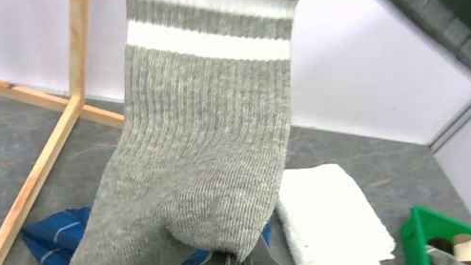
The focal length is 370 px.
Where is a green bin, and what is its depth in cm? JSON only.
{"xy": [427, 224], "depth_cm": 77.5}
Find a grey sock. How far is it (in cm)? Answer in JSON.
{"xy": [190, 182], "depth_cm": 12.9}
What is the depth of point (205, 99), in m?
0.145
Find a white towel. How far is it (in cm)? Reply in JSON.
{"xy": [338, 239], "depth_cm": 65.5}
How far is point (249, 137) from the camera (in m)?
0.141
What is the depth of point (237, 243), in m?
0.116
